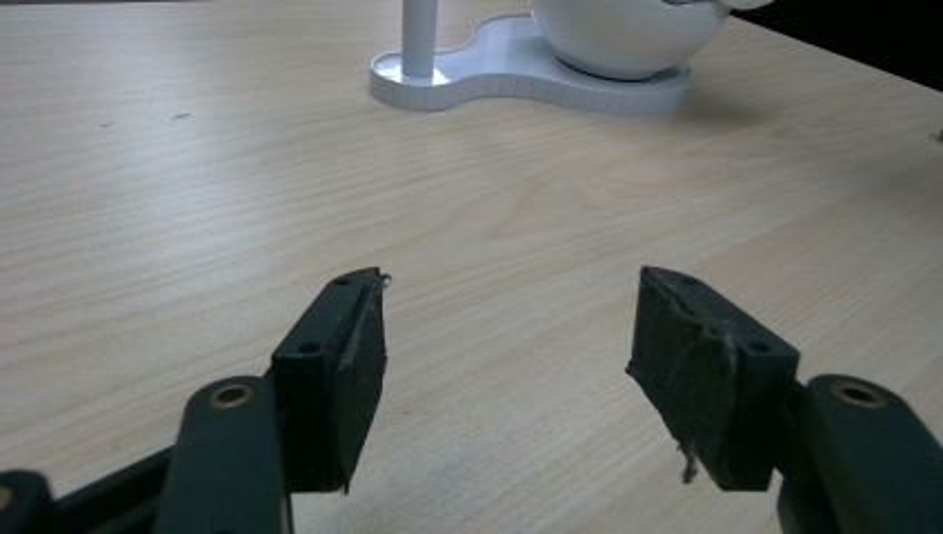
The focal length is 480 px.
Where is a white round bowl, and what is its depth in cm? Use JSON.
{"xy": [619, 38], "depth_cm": 29.1}
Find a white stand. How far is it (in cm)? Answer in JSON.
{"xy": [505, 65], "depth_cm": 31.9}
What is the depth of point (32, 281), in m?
0.16
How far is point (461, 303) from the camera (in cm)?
17.6
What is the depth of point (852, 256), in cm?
23.3
